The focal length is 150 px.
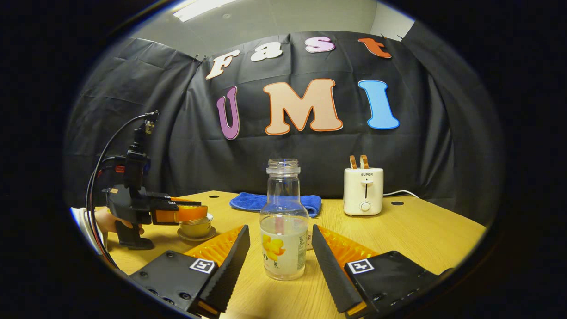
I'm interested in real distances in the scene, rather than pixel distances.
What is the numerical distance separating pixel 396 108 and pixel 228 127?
90.4 cm

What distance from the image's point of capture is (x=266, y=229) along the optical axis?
14.0cm

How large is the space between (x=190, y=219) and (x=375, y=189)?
0.473m

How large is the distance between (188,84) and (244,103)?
925 mm

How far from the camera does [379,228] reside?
277mm

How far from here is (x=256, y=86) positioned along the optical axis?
2.501ft

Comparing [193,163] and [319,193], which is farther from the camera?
[193,163]

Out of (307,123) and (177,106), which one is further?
(177,106)

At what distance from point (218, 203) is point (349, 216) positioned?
53.6cm

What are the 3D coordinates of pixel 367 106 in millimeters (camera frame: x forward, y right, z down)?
(560, 384, -277)

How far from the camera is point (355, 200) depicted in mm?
389

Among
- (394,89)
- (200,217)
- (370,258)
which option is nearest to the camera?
(370,258)

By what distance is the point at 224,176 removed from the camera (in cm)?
84.0

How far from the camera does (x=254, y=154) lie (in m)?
0.764

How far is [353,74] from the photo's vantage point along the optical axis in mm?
572

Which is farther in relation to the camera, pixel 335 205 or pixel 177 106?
pixel 177 106

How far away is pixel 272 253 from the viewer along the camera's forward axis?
134 millimetres

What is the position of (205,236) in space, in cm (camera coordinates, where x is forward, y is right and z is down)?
(25.4, -17.5, 19.3)

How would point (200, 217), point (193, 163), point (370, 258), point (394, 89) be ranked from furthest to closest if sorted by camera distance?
point (193, 163), point (394, 89), point (200, 217), point (370, 258)

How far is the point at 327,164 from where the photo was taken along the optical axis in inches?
25.03

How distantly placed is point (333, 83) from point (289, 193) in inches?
27.31

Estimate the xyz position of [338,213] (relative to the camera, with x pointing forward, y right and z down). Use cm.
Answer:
(44.9, 18.6, 20.6)

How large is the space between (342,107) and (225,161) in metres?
0.710
